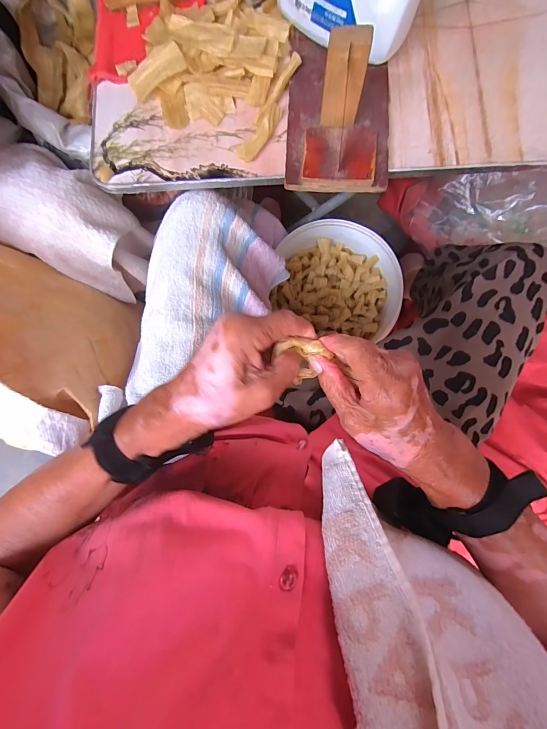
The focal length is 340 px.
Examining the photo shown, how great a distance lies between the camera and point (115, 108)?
44.0cm

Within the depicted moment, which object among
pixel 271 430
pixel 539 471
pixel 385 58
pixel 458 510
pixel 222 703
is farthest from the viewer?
pixel 539 471

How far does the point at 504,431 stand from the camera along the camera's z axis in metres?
0.612

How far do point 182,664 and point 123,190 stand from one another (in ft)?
1.570

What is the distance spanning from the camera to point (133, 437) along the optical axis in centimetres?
23.8

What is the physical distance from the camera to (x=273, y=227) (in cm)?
67.2

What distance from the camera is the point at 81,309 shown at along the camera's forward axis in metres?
0.485

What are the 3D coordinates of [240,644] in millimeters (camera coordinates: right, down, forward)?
(-19, 159, 190)

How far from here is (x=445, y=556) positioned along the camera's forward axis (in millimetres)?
246

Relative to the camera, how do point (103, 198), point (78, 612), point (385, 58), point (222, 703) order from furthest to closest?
point (103, 198), point (385, 58), point (78, 612), point (222, 703)

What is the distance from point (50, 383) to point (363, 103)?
49.0cm

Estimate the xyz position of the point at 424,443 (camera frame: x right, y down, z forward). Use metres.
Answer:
(0.105, 0.055, 0.233)

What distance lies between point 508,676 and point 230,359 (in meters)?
0.235

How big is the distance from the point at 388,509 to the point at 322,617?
104 millimetres

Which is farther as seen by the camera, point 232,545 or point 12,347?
point 12,347

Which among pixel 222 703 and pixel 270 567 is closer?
pixel 222 703

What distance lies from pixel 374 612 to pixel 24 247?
590 millimetres

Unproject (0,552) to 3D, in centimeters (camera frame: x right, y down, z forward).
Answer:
(-20.4, 14.0, 25.0)

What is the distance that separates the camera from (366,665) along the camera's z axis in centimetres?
17.6

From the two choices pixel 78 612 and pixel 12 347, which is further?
pixel 12 347

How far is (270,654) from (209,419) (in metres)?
0.141

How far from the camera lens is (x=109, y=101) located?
0.439 m

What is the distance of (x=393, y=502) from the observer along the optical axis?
0.280 m
